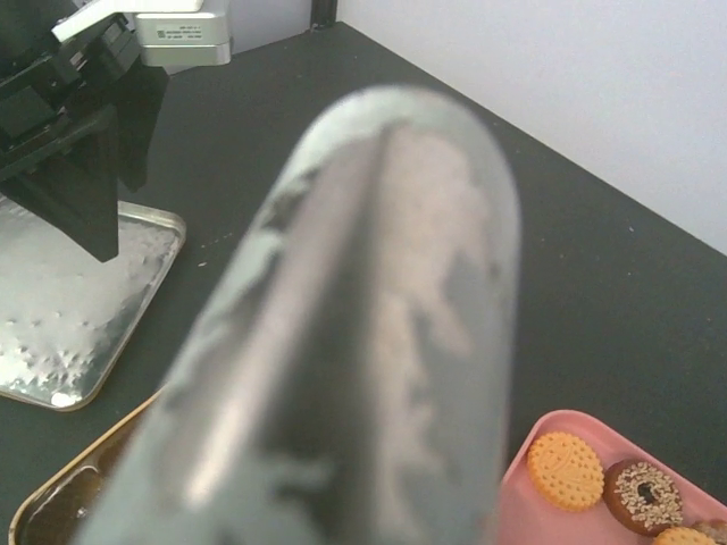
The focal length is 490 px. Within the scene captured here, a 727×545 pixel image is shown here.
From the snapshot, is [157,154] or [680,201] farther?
[680,201]

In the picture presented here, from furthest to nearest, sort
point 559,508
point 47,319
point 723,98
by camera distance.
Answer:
point 723,98 > point 47,319 > point 559,508

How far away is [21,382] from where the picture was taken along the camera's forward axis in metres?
0.313

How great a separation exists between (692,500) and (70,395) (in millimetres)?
412

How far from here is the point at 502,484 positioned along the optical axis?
0.319 metres

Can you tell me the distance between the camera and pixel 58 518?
236 millimetres

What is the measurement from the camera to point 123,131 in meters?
0.290

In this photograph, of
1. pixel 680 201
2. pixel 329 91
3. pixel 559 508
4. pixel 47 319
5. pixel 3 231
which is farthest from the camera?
pixel 329 91

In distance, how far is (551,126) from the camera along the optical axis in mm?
600

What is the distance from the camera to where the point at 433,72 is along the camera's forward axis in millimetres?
686

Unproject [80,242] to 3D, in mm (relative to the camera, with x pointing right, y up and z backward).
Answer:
(-149, 16, -247)

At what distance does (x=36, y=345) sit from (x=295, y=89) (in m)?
0.409

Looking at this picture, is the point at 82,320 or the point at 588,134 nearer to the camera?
the point at 82,320

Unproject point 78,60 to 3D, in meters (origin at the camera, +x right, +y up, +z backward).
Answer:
(-0.130, 0.097, -0.214)

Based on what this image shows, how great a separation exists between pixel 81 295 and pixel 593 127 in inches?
21.43

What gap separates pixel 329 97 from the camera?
1.937 feet

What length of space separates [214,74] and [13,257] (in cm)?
33.5

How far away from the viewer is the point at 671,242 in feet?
1.647

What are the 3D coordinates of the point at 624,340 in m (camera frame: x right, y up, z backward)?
(0.210, -0.055, -0.414)

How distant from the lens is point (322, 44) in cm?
67.6

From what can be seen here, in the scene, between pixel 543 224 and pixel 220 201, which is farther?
pixel 543 224

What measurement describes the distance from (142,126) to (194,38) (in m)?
0.099

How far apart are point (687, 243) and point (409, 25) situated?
435 mm
